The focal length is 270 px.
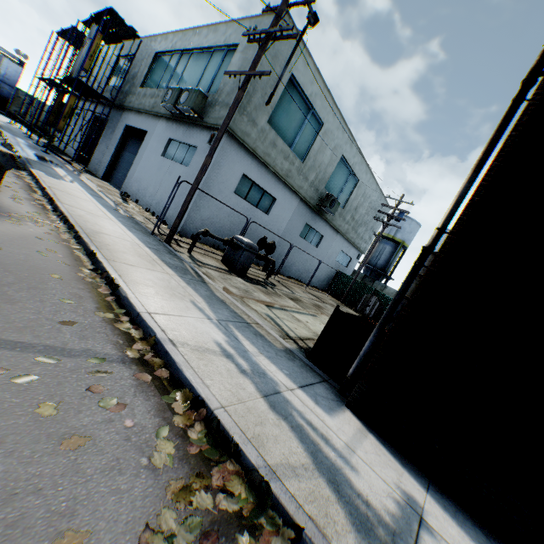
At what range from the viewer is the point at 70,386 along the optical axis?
2.37m

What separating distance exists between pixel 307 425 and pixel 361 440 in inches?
35.3

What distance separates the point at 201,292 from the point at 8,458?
173 inches

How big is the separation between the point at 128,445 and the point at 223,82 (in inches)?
555

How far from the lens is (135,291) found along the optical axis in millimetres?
4367

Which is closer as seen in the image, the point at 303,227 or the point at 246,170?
the point at 246,170

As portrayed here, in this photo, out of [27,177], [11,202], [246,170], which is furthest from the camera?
[246,170]

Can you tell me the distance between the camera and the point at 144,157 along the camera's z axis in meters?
15.3

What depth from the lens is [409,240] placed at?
34.3m

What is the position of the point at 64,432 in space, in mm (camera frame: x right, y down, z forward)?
(-1512, 1166, 1979)

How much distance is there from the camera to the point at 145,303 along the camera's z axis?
13.5ft

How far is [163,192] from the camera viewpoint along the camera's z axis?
13.3m

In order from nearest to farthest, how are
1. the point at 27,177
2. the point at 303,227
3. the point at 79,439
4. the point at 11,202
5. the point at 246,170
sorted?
1. the point at 79,439
2. the point at 11,202
3. the point at 27,177
4. the point at 246,170
5. the point at 303,227

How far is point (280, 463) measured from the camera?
247cm

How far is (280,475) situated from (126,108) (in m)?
22.4

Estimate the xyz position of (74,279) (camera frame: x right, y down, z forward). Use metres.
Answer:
(-3.02, 0.11, 4.16)

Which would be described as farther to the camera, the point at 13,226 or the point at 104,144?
the point at 104,144

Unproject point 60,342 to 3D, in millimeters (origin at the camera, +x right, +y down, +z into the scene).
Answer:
(-2170, 721, 2795)

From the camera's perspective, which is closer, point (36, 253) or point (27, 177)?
point (36, 253)

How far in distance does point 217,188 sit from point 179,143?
152 inches

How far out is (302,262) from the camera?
19.9 meters

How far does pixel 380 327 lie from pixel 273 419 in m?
2.42

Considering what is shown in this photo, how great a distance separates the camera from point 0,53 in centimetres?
2808
